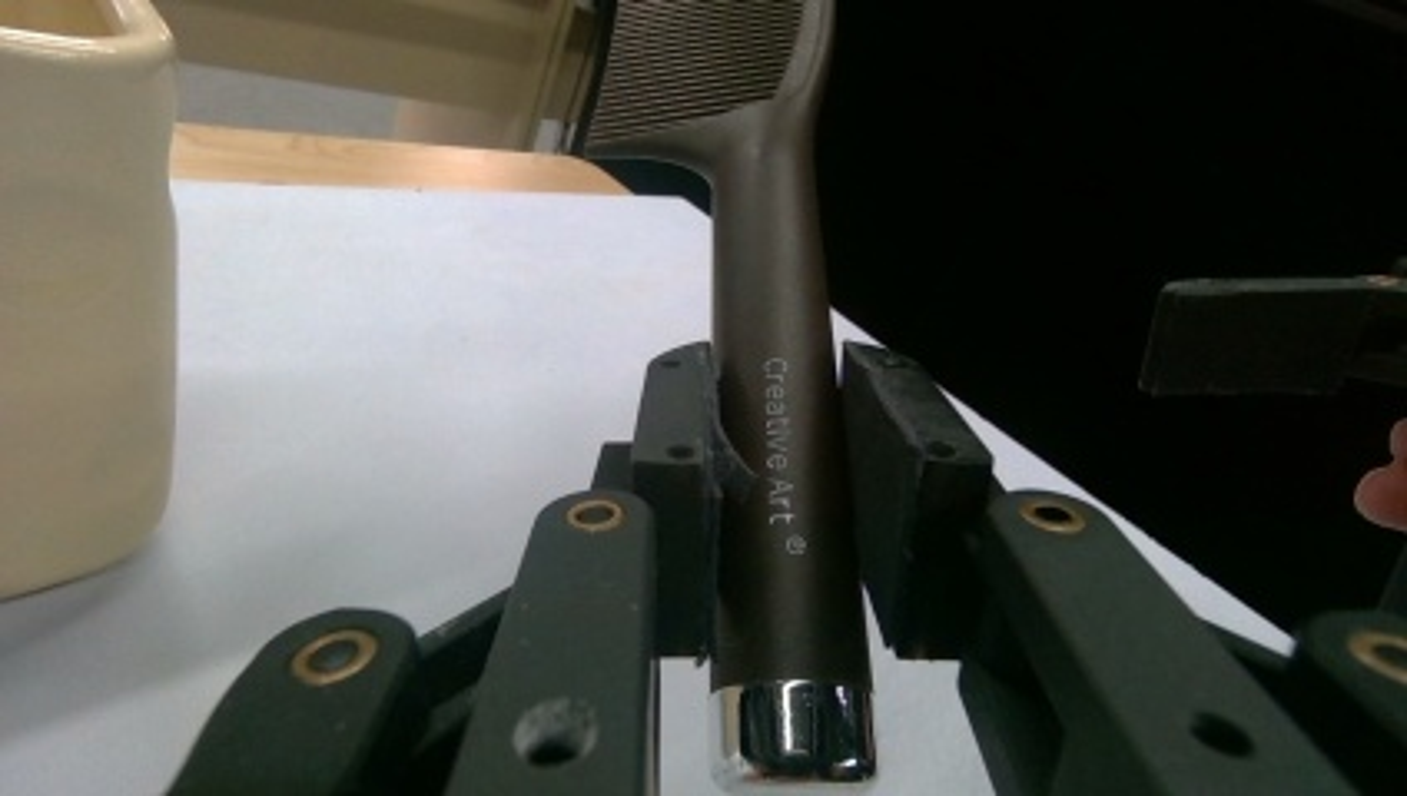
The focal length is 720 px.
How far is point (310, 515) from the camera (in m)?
0.18
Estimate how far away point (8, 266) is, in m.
0.10
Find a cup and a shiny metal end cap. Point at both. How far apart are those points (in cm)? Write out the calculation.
Cup: pixel (84, 48), depth ≈ 9.4 cm
Shiny metal end cap: pixel (794, 724), depth ≈ 7.4 cm
Difference across the image ≈ 12.1 cm
Depth difference = 9.4 - 7.4 = 2.0 cm
Total distance = √(difference across the image² + depth difference²) = √(12.1² + 2.0²) = 12.3 cm
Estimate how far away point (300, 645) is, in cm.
5.8
